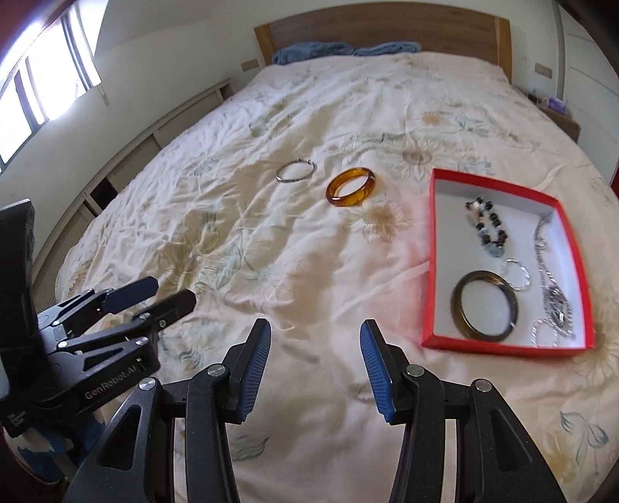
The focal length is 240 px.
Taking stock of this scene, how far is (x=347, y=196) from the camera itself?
30.9cm

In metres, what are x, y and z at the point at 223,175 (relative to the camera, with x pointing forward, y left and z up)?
(0.430, 0.185, 0.178)

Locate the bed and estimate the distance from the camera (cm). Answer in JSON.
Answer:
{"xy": [240, 247], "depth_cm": 31.2}

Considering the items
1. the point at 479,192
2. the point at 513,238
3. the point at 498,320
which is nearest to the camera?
the point at 498,320

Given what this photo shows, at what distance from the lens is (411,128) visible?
1.320 ft

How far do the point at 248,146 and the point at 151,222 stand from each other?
282 mm

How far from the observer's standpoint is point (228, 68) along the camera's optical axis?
4.970ft

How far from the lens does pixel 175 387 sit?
0.067 meters

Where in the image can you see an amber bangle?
[351, 186]

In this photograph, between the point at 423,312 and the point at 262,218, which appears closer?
the point at 423,312

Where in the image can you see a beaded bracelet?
(488, 226)

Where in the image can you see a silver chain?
[553,297]

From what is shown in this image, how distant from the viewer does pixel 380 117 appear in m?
0.464

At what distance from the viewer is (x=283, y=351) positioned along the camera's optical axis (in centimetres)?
20.8

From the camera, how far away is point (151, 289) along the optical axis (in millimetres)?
179

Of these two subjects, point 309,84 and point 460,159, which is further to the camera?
point 309,84

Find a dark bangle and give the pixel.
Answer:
[486, 305]

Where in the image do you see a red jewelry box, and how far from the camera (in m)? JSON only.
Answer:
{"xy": [435, 247], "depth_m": 0.195}

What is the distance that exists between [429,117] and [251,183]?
0.422 meters

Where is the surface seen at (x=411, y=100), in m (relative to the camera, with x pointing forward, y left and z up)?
(0.510, -0.268, 0.457)

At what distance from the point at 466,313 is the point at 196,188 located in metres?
0.488

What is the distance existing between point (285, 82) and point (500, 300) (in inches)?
51.73

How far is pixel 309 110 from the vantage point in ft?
1.874
